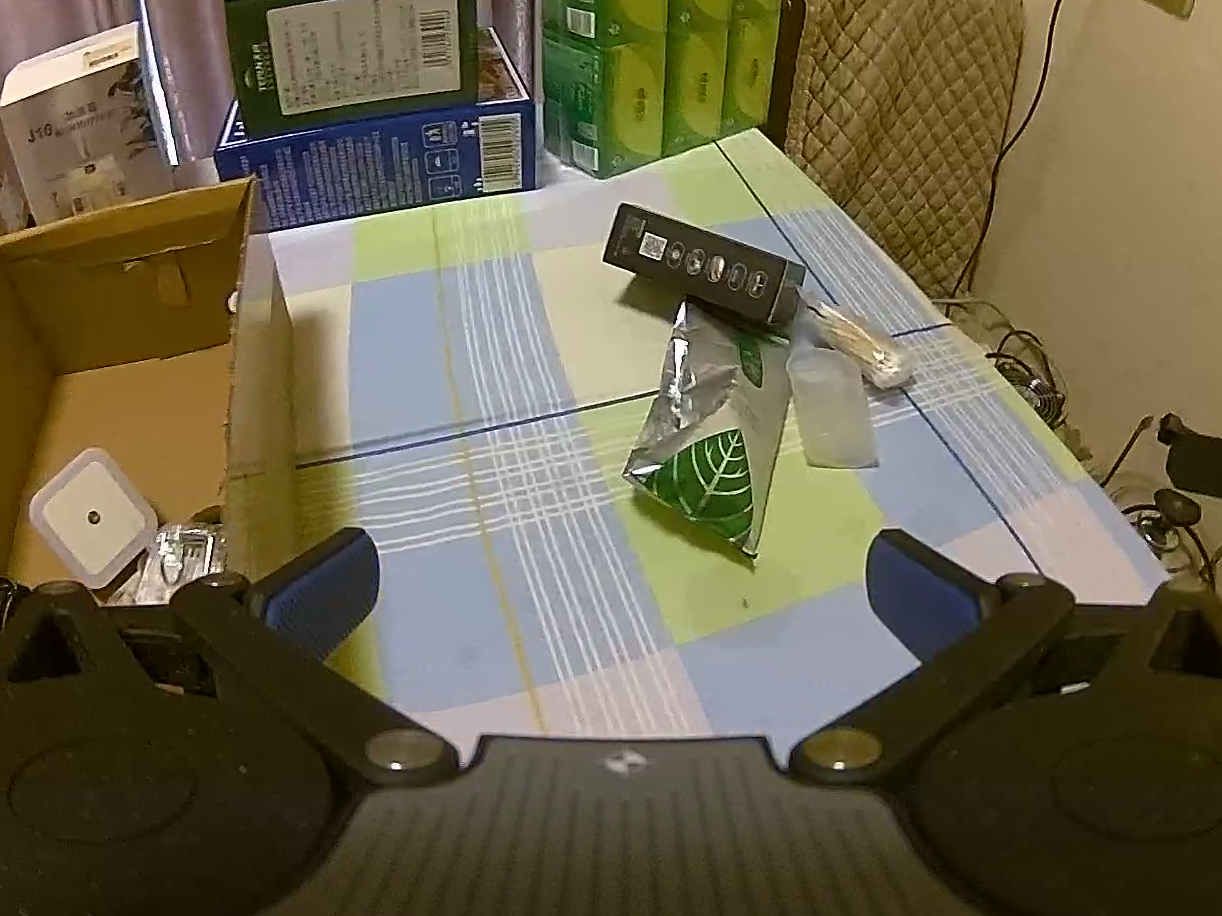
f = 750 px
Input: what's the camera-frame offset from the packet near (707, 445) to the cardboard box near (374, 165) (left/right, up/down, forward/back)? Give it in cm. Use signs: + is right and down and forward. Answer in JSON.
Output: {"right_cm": -26.0, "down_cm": -21.1, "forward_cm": 19.4}
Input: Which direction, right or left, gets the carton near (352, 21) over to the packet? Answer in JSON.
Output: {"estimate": "right"}
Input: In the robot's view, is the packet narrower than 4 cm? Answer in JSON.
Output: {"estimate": false}
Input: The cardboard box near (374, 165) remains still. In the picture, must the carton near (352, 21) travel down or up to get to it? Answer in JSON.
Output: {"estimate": "down"}
